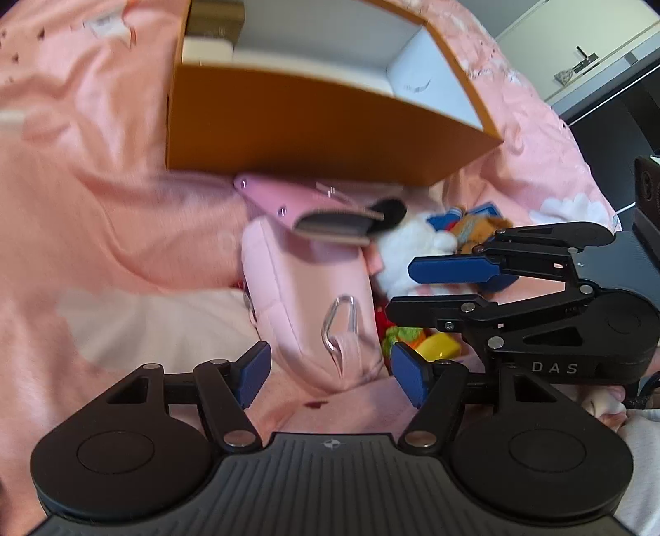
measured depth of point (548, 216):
33 cm
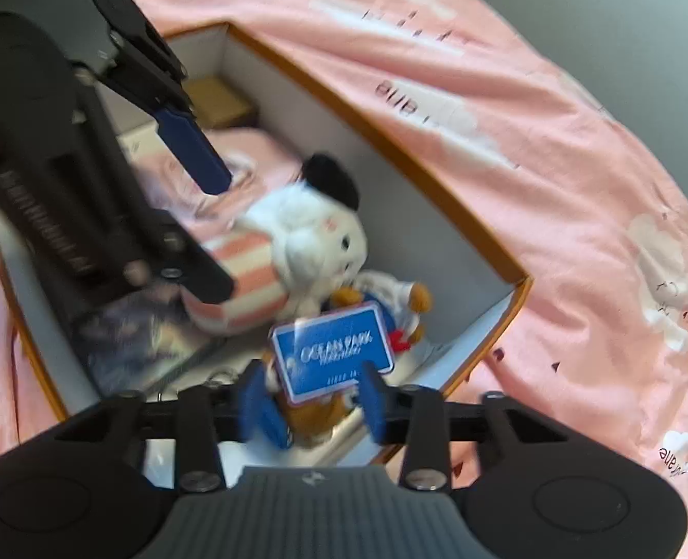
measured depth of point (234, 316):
20 cm
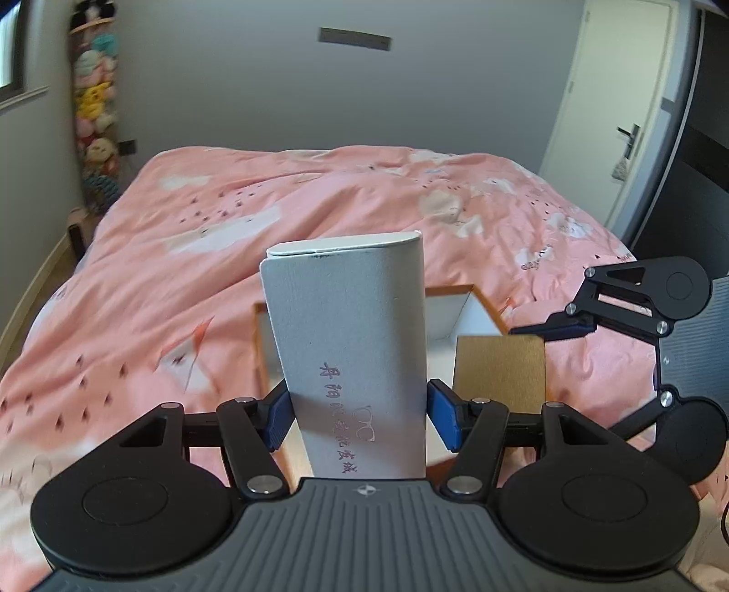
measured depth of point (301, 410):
13 cm
